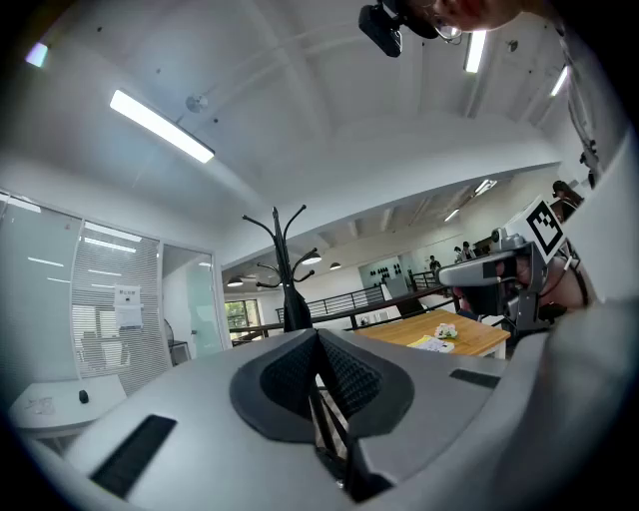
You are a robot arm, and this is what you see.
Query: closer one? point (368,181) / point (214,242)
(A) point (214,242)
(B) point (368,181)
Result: B
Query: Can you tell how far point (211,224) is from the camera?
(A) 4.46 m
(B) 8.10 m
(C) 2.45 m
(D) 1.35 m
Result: C
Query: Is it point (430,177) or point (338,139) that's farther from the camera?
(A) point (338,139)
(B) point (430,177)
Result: A
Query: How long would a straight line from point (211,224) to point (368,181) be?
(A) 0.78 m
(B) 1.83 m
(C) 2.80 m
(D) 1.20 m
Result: C
